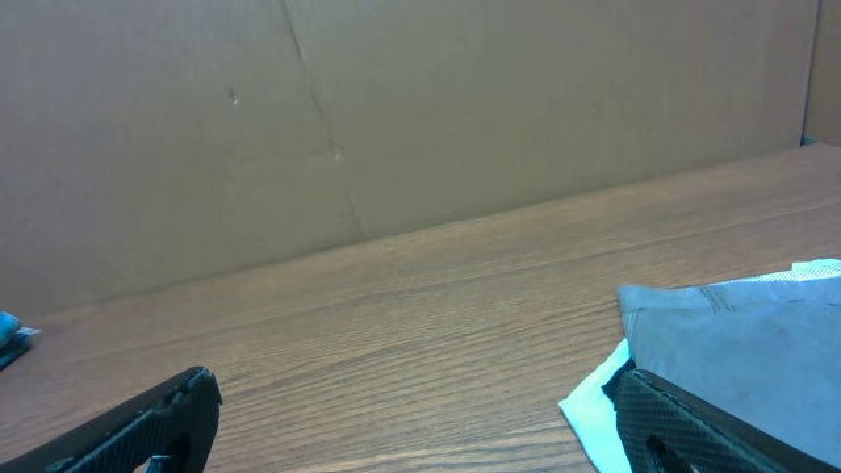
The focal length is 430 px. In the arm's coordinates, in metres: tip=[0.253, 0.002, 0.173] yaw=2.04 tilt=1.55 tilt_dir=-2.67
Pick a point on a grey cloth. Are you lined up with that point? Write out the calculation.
Grey cloth: pixel (737, 339)
Spot straight below the gripper: below the image
Offset right in the image ≈ 0.200 m
Offset up in the image ≈ 0.179 m
Image right, in the arm's axes = (cos(yaw), sin(yaw)) = (cos(2.04), sin(2.04)) = (-0.452, 0.892)
Image up, in the arm's axes = (-sin(yaw), cos(yaw)) = (-0.892, -0.452)
Move = offset right × image right + offset up × image up = 0.200 × (-0.452, 0.892) + 0.179 × (-0.892, -0.452) = (-0.250, 0.097) m
Goal = tip + move = (0.253, 0.002) + (-0.250, 0.097) = (0.003, 0.099) m
Length of the move = √((-0.250)² + 0.097²) = 0.268 m
Lined up (within 0.02 m)? 0.268 ≥ 0.02, so no
